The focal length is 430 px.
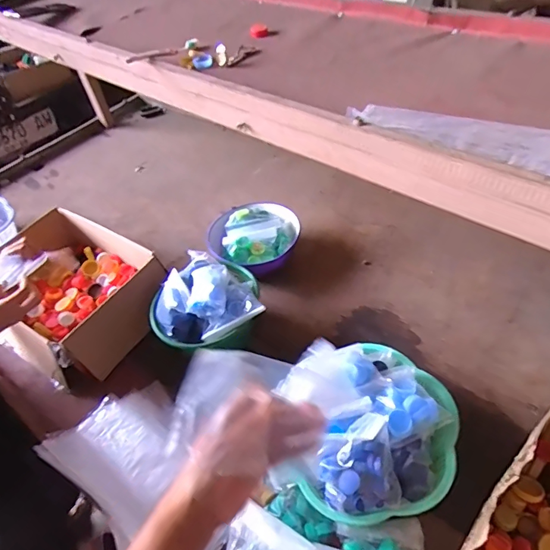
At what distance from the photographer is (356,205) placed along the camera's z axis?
1084 millimetres

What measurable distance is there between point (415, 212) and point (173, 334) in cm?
60.4

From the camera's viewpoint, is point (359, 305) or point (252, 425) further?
point (359, 305)

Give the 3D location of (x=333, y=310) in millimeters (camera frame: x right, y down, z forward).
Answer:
(116, 71, 868)

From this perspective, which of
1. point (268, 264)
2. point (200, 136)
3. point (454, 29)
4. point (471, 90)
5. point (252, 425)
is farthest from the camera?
point (200, 136)

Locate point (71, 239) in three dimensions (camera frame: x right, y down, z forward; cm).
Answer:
(-49.2, -8.5, 104.4)

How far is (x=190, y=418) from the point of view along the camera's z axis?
388mm

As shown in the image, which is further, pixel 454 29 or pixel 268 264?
pixel 268 264

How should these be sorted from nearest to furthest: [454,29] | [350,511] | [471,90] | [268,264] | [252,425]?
[252,425] → [350,511] → [471,90] → [454,29] → [268,264]

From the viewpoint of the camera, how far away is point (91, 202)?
1.318m

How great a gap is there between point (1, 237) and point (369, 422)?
0.996 meters

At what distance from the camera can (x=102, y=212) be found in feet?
4.309

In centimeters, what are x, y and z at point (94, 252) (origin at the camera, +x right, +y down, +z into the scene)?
(-42.9, -5.3, 103.2)

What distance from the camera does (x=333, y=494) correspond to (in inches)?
21.81

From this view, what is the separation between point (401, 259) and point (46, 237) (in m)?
0.821

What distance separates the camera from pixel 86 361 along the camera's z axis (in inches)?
31.38

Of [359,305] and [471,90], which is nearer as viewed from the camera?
[471,90]

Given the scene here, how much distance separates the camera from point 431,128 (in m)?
0.554

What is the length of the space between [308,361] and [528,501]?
363 millimetres

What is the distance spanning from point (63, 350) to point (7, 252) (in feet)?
0.848

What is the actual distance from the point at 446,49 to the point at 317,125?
0.966ft

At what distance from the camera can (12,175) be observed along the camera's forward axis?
1.385 m

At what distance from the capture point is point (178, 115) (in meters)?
1.631
